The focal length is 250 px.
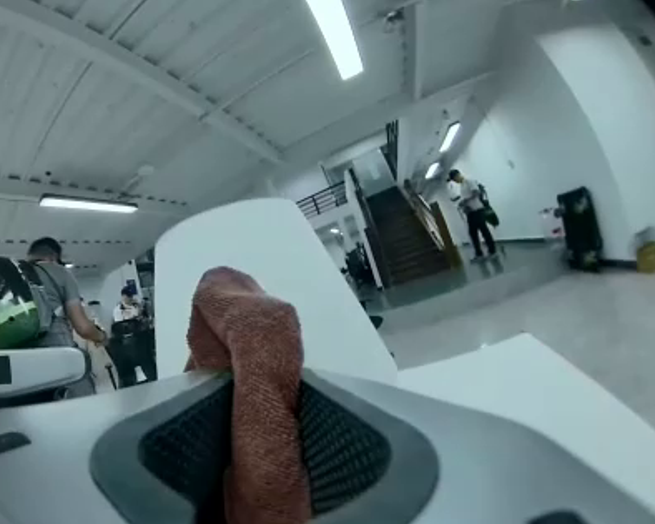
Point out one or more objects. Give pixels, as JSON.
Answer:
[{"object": "cloth", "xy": [258, 401]}, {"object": "shade", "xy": [258, 258]}]

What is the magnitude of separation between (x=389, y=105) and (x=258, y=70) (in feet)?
6.230

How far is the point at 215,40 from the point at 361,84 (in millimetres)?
1784

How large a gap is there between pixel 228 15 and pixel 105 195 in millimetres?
2756

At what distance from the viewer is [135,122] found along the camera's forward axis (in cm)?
170.5

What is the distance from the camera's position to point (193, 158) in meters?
2.733

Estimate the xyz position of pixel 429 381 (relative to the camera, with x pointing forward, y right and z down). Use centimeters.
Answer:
(54.1, 23.5, 26.5)

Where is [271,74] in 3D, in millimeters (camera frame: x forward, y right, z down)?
(1903, -432, -1718)

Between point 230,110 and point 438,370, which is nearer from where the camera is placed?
point 438,370

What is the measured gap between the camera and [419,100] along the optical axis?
2961mm

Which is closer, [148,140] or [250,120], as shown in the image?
[148,140]

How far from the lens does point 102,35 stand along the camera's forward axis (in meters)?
0.806

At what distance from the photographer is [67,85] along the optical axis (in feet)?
3.132

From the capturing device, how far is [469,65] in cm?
266.1

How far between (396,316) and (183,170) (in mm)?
3471

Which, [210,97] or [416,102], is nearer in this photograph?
[210,97]

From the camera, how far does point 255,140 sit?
2.717m

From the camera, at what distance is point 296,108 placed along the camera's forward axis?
8.688 feet
